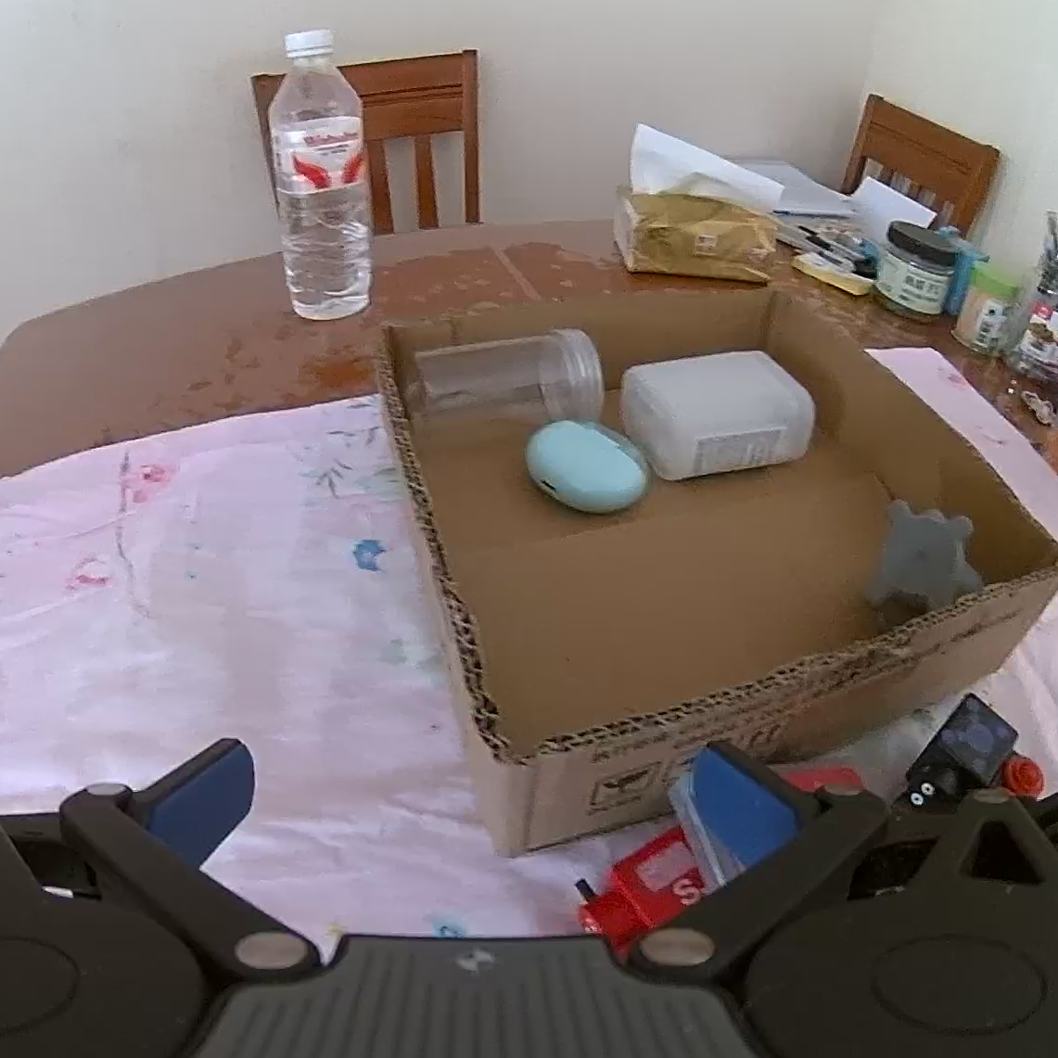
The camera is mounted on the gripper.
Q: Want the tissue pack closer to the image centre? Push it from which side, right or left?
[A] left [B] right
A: [B] right
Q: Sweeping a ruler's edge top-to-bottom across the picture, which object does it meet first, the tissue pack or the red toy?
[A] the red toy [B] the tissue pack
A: [B] the tissue pack
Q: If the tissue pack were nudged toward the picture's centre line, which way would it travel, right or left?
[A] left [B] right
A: [A] left
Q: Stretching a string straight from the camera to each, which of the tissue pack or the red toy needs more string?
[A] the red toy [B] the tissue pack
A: [B] the tissue pack
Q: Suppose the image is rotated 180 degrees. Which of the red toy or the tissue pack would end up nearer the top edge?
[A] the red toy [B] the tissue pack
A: [A] the red toy
